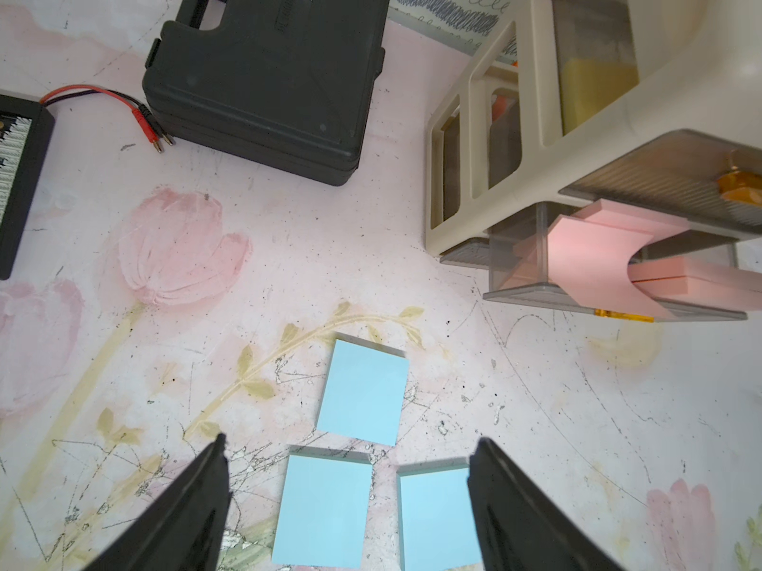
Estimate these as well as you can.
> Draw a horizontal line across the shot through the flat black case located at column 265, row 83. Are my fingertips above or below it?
Below
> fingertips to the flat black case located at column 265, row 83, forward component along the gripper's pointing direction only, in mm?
253 millimeters
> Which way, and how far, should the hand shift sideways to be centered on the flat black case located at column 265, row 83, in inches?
Left by 2.9 inches
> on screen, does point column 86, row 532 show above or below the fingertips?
Below
